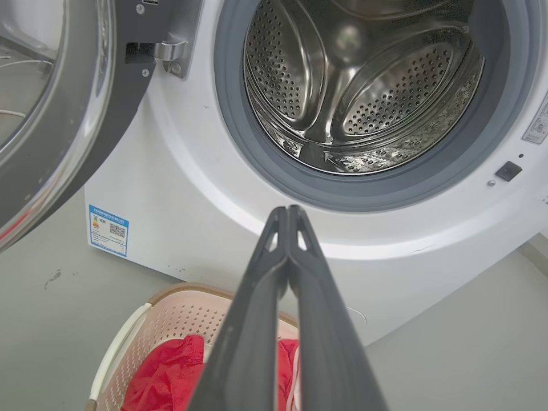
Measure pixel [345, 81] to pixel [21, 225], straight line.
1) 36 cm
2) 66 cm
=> 2
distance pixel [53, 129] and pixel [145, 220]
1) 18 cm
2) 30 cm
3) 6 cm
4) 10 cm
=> 2
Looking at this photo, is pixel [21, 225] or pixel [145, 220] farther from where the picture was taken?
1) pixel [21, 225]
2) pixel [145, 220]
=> 2
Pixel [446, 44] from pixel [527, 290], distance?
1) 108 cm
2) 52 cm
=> 1
